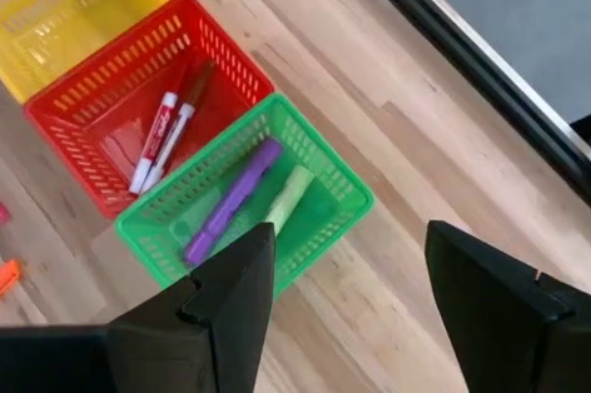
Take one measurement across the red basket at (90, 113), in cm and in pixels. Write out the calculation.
Real size ≈ 15.1 cm
Opposite edges: (66, 163), (227, 35)
Apparent size = sqrt((227 - 66)^2 + (163 - 35)^2) = 206 px
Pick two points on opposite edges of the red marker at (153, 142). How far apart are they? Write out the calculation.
Real size ≈ 9.0 cm
Opposite edges: (133, 193), (173, 93)
Apparent size = sqrt((173 - 133)^2 + (193 - 93)^2) = 108 px
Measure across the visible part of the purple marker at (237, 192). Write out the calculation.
Real size ≈ 11.9 cm
Opposite edges: (188, 263), (275, 141)
Apparent size = sqrt((275 - 188)^2 + (263 - 141)^2) = 150 px
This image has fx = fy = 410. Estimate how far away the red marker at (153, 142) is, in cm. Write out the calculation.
Distance = focal length * real size / apparent size = 410 * 9.0 / 108 = 34.2 cm
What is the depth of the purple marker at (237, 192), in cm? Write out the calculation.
Distance = focal length * real size / apparent size = 410 * 11.9 / 150 = 32.5 cm
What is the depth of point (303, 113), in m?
0.36
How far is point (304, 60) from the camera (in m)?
0.37
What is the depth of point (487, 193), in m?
0.36
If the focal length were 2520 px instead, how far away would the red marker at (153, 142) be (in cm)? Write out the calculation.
Distance = focal length * real size / apparent size = 2520 * 9.0 / 108 = 210.0 cm
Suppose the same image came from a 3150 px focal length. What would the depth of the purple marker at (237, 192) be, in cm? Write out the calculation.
Distance = focal length * real size / apparent size = 3150 * 11.9 / 150 = 249.9 cm
